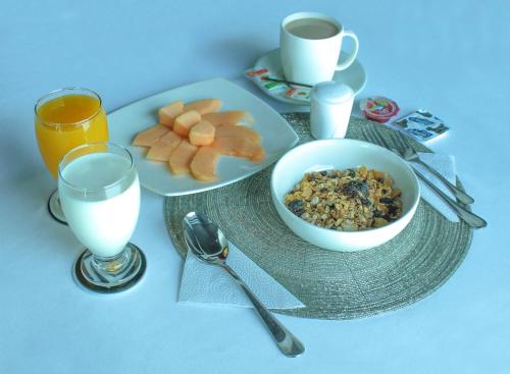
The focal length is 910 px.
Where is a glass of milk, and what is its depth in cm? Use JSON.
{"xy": [102, 214], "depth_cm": 81.9}
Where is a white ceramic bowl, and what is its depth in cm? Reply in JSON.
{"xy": [342, 162], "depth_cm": 98.9}
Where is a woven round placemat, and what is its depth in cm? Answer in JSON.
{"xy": [320, 266], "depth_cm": 88.4}
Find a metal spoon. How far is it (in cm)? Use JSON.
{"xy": [217, 256], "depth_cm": 88.8}
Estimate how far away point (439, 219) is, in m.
0.936
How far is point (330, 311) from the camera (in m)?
0.845
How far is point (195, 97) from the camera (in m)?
1.103
